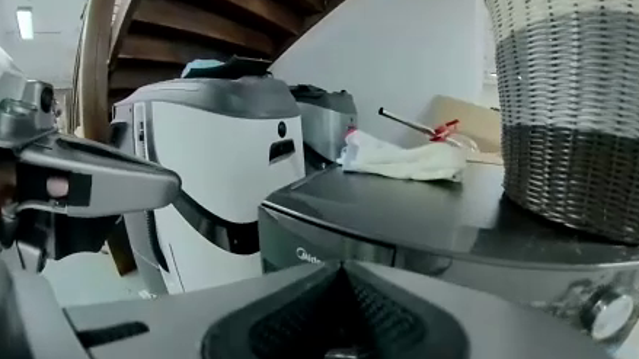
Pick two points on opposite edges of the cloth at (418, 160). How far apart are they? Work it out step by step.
Actual size ≈ 28.8 cm
Endpoints: (343, 150), (464, 167)
Size in the image = √((464 - 343)² + (167 - 150)²) = 122 px
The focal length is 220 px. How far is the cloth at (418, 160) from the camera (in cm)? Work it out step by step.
Distance = focal length · actual size / size in the image = 220 · 28.8 / 122 = 51.9 cm
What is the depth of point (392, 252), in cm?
22.0
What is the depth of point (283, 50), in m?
1.730
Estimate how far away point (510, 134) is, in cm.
33.3
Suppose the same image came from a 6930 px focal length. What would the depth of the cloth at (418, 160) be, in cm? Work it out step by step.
Distance = focal length · actual size / size in the image = 6930 · 28.8 / 122 = 1635.9 cm
